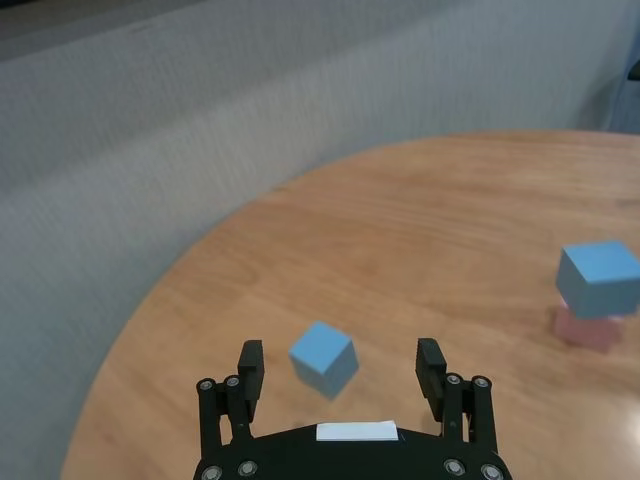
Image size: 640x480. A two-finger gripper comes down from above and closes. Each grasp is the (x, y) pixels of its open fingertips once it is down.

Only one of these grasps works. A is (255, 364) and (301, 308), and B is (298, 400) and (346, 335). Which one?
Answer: B

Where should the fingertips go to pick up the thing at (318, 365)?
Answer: [[297, 421], [353, 322]]

